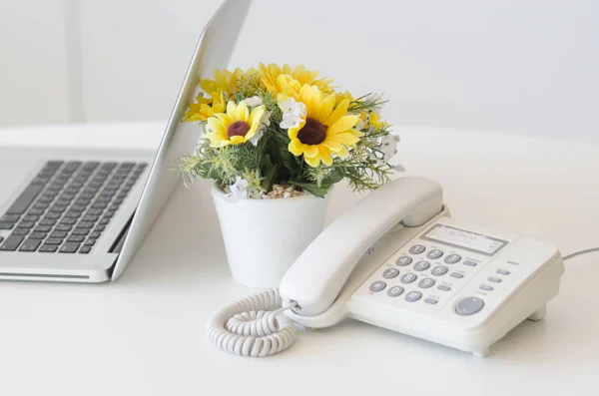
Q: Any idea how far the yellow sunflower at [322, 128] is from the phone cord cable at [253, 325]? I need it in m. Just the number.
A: 0.18
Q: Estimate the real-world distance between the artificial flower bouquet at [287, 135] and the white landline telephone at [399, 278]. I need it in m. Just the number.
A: 0.17
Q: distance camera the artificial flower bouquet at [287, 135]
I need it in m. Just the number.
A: 1.29
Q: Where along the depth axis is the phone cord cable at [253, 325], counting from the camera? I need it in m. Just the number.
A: 1.24
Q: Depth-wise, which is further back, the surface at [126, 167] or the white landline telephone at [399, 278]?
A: surface at [126, 167]
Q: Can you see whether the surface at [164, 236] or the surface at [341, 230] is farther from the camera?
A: surface at [164, 236]
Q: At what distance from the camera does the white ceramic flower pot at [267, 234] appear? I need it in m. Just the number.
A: 1.31
